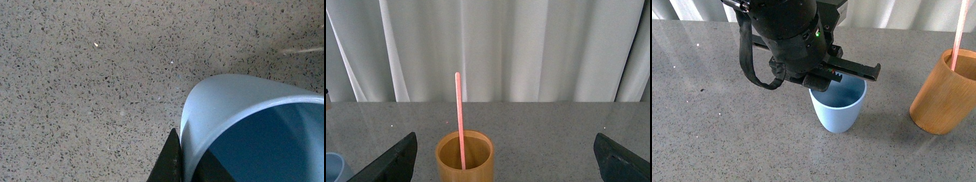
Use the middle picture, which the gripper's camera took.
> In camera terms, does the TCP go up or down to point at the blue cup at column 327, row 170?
down
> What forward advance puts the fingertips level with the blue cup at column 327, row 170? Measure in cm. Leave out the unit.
13
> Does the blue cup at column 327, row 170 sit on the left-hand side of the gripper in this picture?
Yes
